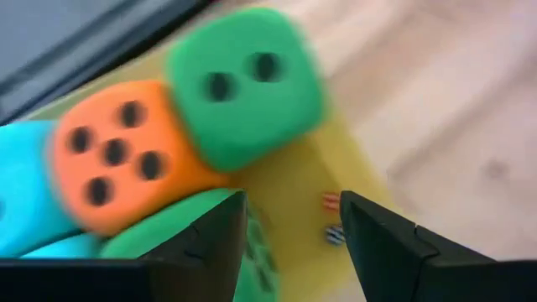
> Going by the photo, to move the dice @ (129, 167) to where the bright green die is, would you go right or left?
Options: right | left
right
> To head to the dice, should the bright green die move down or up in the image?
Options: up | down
down
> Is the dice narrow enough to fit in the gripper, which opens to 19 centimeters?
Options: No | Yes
Yes
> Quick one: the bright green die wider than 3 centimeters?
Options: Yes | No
Yes
